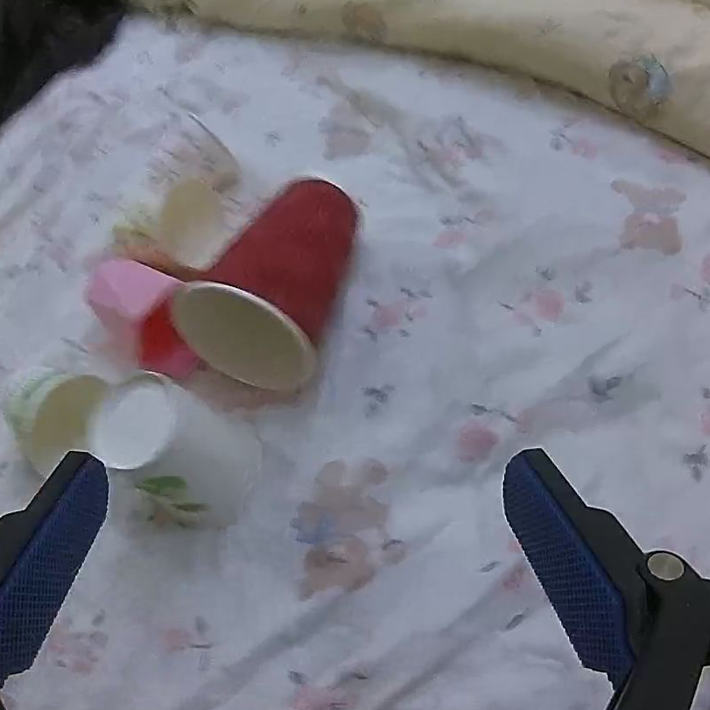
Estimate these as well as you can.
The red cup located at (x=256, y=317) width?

It's about 7.2cm across.

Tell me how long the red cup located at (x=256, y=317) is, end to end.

12.8cm end to end.

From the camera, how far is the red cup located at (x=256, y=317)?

About 27.8cm from the camera.

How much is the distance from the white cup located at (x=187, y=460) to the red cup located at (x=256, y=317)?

Straight line: 8.1cm.

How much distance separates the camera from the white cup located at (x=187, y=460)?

It's roughly 24.7cm from the lens.

